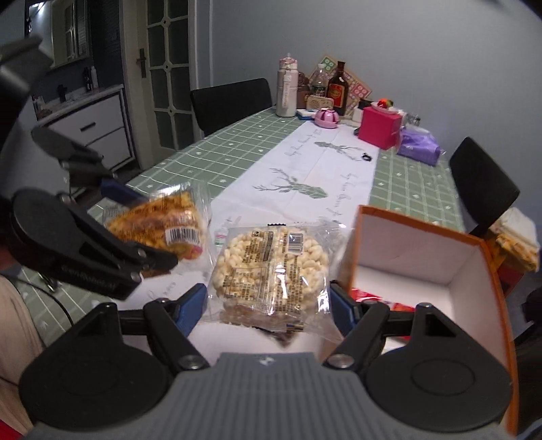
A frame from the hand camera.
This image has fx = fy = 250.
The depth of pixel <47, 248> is 3.2 inches.
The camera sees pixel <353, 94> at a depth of 37.8 inches.
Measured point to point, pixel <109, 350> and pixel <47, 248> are 2.6 inches apart.
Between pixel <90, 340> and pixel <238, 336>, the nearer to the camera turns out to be pixel <90, 340>.
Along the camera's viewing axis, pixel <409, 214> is 19.5 inches out.
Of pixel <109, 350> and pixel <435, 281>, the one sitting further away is pixel <435, 281>.
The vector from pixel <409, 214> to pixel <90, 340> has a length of 22.7 inches.
